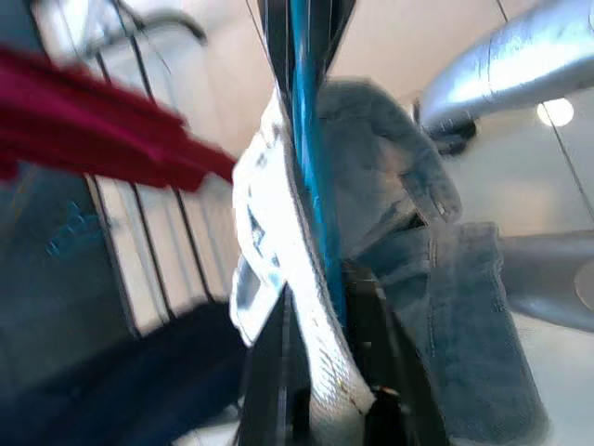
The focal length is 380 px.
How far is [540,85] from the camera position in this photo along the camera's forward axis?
301 millimetres

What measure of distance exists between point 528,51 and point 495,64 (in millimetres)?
31

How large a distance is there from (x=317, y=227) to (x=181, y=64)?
3.158ft

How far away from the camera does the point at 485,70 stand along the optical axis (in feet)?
1.102

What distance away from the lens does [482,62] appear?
1.117ft

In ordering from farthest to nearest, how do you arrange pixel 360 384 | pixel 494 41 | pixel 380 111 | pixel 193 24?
pixel 193 24 → pixel 494 41 → pixel 380 111 → pixel 360 384

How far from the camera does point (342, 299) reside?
3.15 inches

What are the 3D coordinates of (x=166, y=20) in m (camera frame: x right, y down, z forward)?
(-0.321, -0.482, 0.905)

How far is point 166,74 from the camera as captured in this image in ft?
3.029

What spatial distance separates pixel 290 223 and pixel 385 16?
876 mm

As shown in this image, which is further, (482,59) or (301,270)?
(482,59)

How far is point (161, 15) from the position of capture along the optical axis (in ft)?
2.991

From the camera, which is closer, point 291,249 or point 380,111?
point 291,249

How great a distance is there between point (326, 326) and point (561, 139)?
0.822 m

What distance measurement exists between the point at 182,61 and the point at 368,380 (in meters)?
0.995

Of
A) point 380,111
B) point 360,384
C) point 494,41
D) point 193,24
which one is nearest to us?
point 360,384

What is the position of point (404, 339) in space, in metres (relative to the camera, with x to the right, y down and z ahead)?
(0.021, 0.023, 0.074)

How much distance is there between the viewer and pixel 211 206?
2.929 ft

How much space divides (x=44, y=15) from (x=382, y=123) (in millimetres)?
1199

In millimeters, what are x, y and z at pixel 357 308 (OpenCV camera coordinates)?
(12, 18, 78)

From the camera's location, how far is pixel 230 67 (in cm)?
89.8

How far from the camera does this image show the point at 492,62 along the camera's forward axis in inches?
12.87
